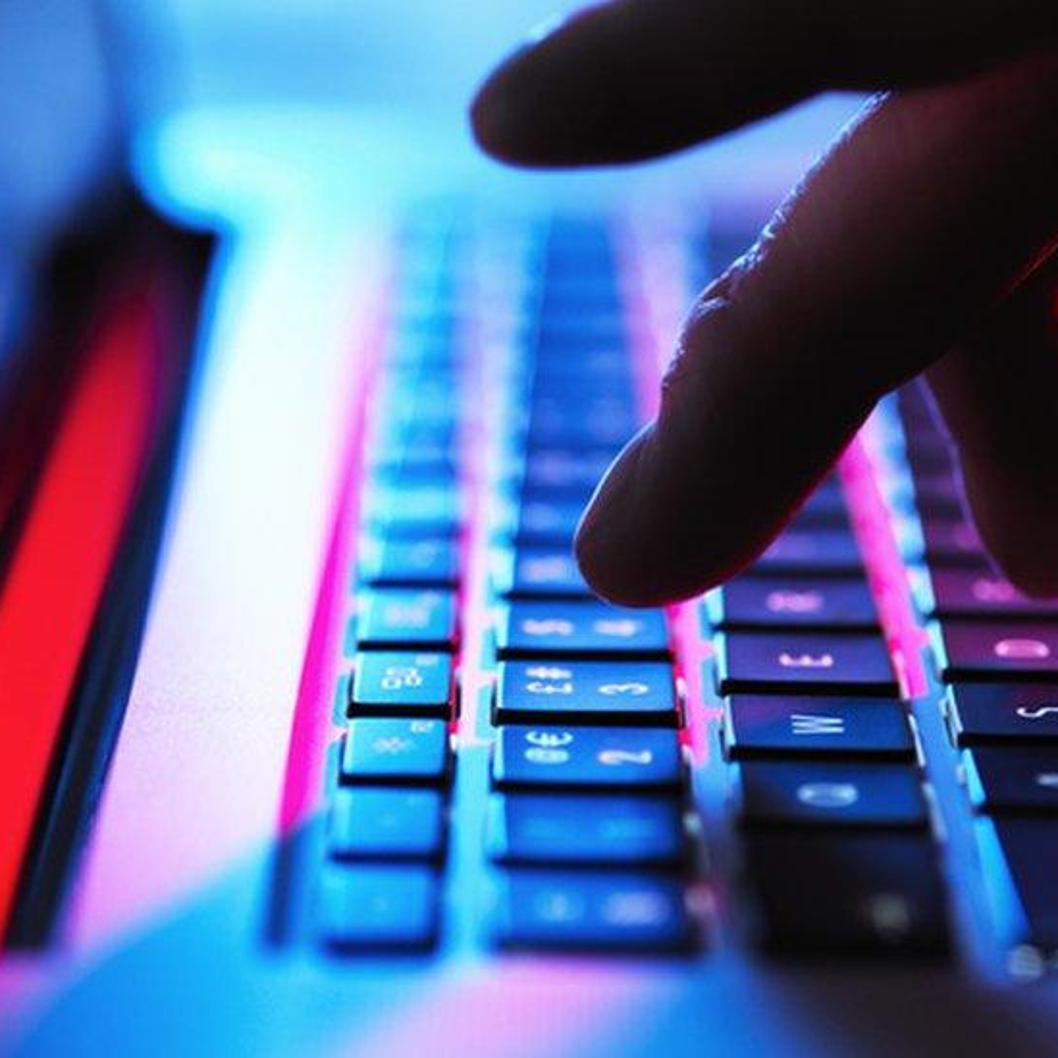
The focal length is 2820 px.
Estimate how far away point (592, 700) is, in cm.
23.4
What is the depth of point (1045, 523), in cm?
23.8
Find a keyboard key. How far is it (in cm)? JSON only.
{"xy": [1041, 715], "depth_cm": 23.1}
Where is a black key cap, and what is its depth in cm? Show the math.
Location: (848, 893)
Opposite edges: (750, 881), (945, 904)
Size in the image = √((945 - 750)² + (904 - 881)²) = 196 px
Physical size ≈ 1.5 cm
Distance = focal length · physical size / size in the image = 2820 · 1.5 / 196 = 21.6 cm
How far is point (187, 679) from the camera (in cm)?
24.3
